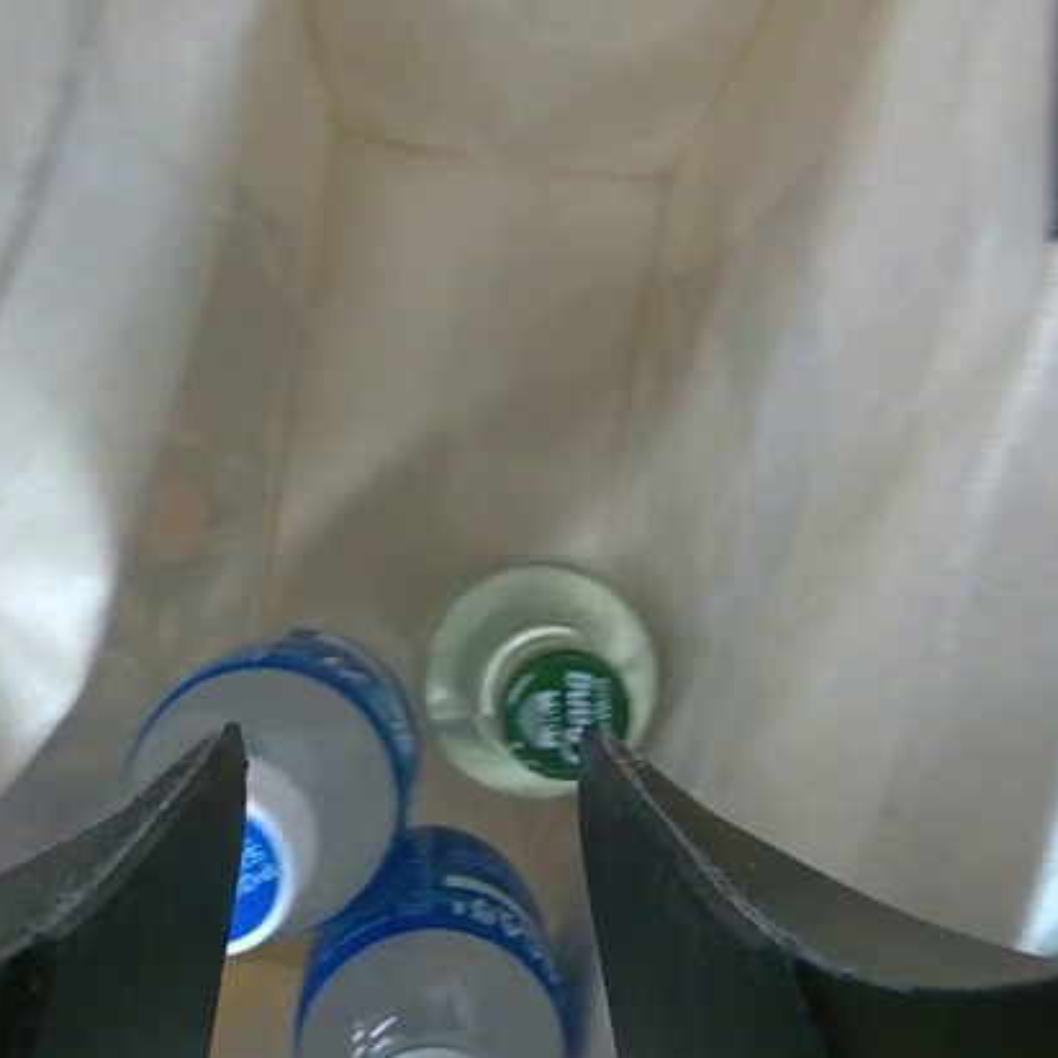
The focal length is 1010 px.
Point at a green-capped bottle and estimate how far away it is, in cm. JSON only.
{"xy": [537, 656], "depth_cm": 20.6}
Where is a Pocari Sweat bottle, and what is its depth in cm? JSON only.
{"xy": [435, 1033], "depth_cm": 20.2}
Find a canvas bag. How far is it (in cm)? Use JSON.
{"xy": [463, 206], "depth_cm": 35.7}
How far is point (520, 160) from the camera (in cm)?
34.7
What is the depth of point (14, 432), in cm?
17.1
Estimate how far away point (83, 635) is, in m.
0.208
